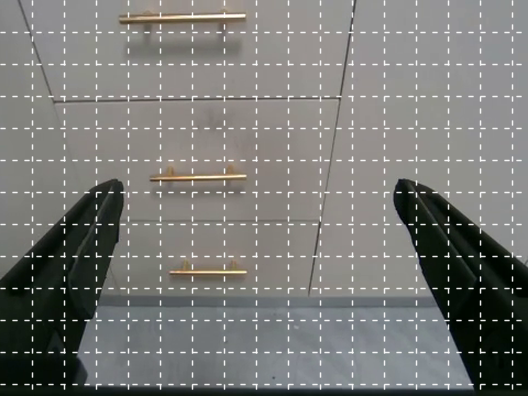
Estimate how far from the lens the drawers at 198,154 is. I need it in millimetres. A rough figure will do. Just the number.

571

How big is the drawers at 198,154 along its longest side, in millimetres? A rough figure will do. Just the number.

406

